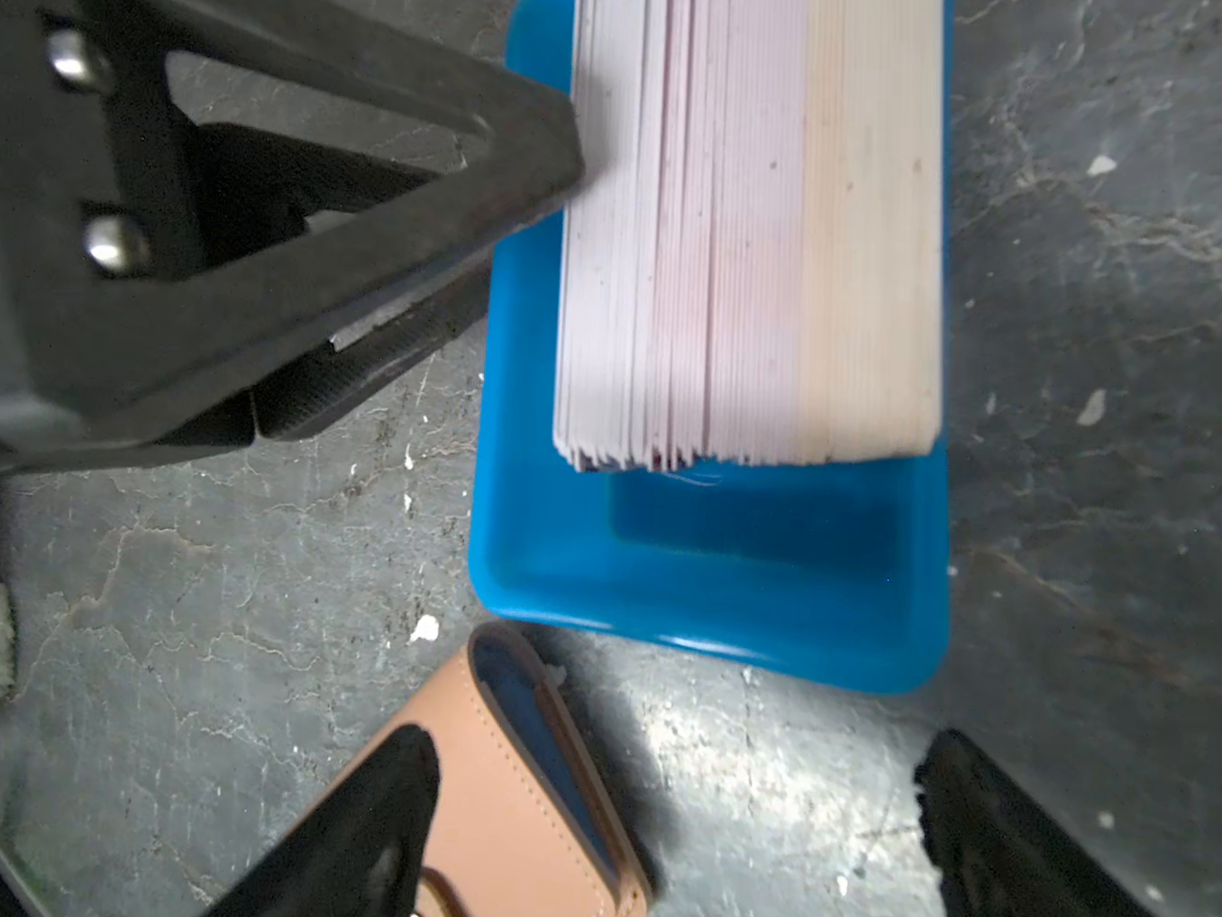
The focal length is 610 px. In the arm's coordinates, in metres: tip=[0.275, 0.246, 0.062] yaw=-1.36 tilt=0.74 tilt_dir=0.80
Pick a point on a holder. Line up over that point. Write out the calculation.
Holder: pixel (507, 803)
Where the gripper would land: (791, 673)
Gap right in the picture: about -0.065 m
Gap up in the picture: about -0.031 m
Picture right, in the arm's axes = (cos(yaw), sin(yaw)) = (cos(-1.36), sin(-1.36)) = (0.209, -0.978)
Picture up, in the arm's axes = (-sin(yaw), cos(yaw)) = (0.978, 0.209)
Move = gap right * picture right + gap up * picture up = -0.065 * (0.209, -0.978) + (-0.031) * (0.978, 0.209) = (-0.044, 0.057) m
Goal = tip + move = (0.275, 0.246) + (-0.044, 0.057) = (0.231, 0.303) m
Length of the move = sqrt((-0.044)^2 + 0.057^2) = 0.072 m
Lined up already (within 0.02 m)? 0.072 >= 0.02, so no
